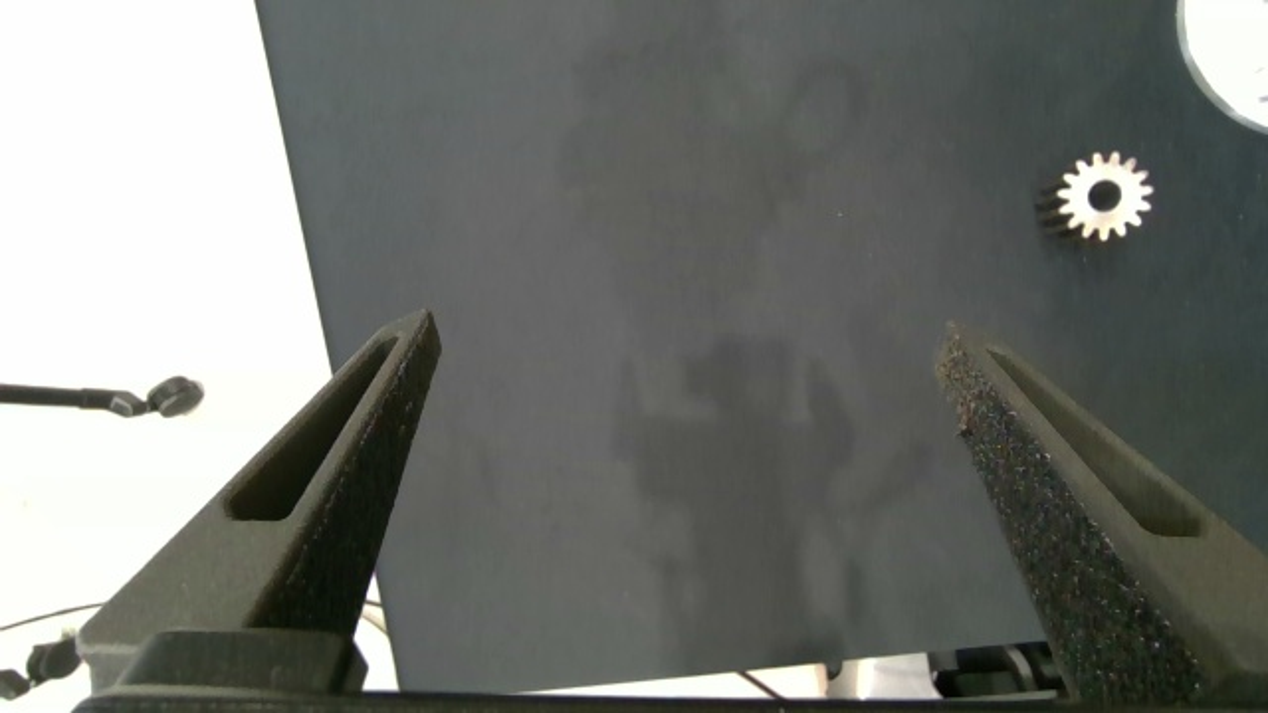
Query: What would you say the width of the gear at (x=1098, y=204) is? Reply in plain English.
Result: Maybe 4.1cm.
